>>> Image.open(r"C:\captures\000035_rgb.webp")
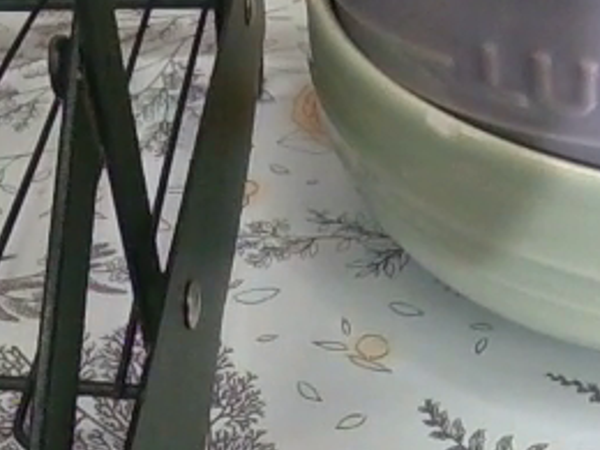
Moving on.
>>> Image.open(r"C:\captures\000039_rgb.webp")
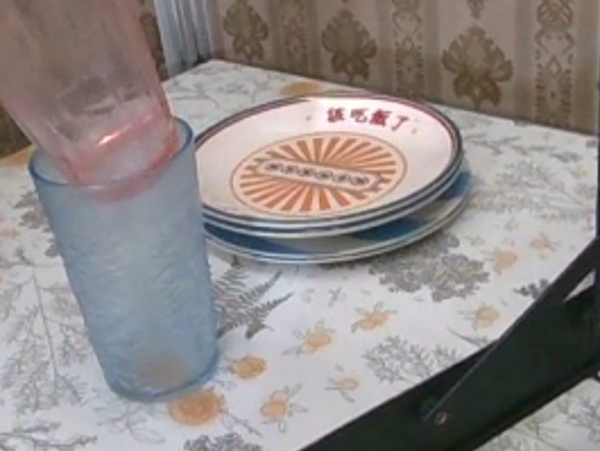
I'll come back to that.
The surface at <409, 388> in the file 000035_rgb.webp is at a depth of 8in.
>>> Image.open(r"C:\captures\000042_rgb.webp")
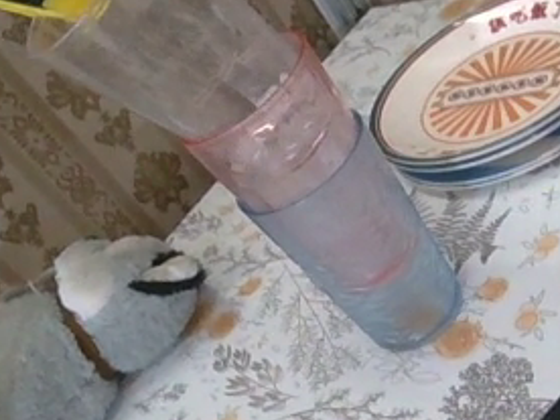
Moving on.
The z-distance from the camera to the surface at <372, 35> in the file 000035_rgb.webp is 6in.
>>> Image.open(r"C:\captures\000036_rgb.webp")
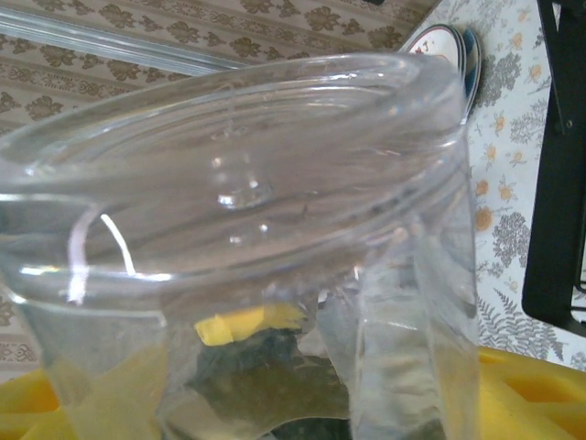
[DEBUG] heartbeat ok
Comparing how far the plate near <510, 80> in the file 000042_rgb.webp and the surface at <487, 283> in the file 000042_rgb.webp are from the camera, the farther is the plate near <510, 80> in the file 000042_rgb.webp.
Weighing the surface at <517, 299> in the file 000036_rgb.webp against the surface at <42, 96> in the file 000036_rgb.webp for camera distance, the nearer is the surface at <517, 299> in the file 000036_rgb.webp.
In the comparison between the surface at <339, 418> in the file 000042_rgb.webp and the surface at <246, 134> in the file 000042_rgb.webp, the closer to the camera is the surface at <246, 134> in the file 000042_rgb.webp.
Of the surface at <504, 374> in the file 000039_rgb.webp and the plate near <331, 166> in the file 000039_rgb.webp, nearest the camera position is the surface at <504, 374> in the file 000039_rgb.webp.
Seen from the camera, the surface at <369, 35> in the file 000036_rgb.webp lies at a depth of 29in.
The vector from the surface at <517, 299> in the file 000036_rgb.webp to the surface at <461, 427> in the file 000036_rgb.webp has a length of 14in.
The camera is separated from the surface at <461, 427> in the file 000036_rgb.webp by 3in.
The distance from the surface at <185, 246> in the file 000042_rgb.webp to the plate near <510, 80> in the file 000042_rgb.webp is 13in.
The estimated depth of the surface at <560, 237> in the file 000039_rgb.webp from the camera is 23in.
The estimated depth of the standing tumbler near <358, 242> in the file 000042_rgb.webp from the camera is 17in.
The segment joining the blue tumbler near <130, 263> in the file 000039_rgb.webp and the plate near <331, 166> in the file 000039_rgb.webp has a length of 10in.
